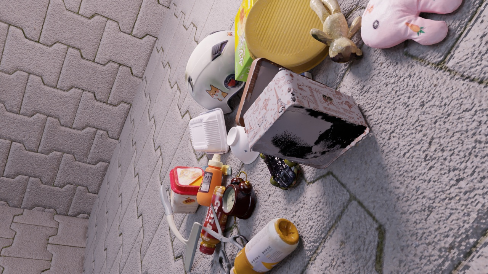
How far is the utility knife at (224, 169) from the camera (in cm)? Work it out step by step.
Edge pixels: (202, 169), (232, 169)
Actual size across the line of sight ≈ 9.0 cm
Size in pixels = 232 - 202 = 30 px
Focal length ≈ 350 px
Depth = focal length * actual size / size in pixels = 350 * 9.0 / 30 = 105.0 cm
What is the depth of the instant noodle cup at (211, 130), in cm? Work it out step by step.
Edge pixels: (212, 109), (212, 154)
Actual size across the line of sight ≈ 13.8 cm
Size in pixels = 154 - 109 = 45 px
Depth = focal length * actual size / size in pixels = 350 * 13.8 / 45 = 107.3 cm
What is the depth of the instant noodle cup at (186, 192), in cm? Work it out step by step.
Edge pixels: (186, 166), (186, 213)
Actual size across the line of sight ≈ 14.9 cm
Size in pixels = 213 - 166 = 47 px
Depth = focal length * actual size / size in pixels = 350 * 14.9 / 47 = 111.0 cm
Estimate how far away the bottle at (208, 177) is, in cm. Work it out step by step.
Edge pixels: (220, 154), (202, 205)
Actual size across the line of sight ≈ 15.4 cm
Size in pixels = sqrt((220 - 202)^2 + (205 - 154)^2) = 54 px
Depth = focal length * actual size / size in pixels = 350 * 15.4 / 54 = 99.8 cm
